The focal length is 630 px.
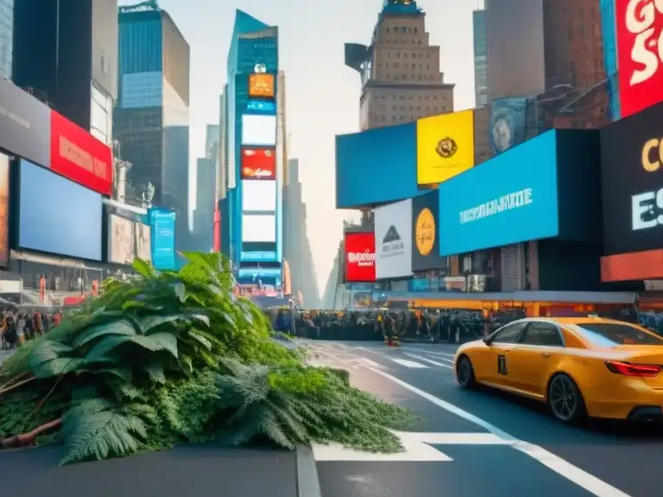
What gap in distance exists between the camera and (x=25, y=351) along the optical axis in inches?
270

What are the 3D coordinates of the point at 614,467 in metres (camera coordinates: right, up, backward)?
(2.70, -2.10, -6.27)

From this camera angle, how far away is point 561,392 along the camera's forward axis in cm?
865

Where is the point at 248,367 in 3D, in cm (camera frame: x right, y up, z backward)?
(-96, -135, -719)

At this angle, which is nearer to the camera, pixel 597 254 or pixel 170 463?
pixel 170 463

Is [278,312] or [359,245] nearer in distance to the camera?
[278,312]

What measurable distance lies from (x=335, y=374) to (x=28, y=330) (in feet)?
74.6

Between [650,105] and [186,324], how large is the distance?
26.6 metres

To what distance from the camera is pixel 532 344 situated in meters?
9.60

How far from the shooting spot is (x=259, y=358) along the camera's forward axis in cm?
786

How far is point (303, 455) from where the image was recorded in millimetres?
5997

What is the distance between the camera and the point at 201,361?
7.16 meters

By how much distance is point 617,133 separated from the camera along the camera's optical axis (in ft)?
88.9

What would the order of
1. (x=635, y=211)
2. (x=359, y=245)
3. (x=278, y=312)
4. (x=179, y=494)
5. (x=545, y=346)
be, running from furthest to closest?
(x=359, y=245) > (x=278, y=312) > (x=635, y=211) > (x=545, y=346) > (x=179, y=494)

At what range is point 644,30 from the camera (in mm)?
28856

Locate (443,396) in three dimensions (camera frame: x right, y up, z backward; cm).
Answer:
(192, -253, -1102)

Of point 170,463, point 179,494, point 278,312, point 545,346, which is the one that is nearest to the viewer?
point 179,494

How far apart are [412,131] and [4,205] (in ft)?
136

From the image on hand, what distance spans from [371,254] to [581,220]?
47170 millimetres

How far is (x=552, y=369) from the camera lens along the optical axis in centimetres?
881

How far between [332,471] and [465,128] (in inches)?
2466

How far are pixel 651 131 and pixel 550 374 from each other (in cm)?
1938

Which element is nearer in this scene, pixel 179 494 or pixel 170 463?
pixel 179 494
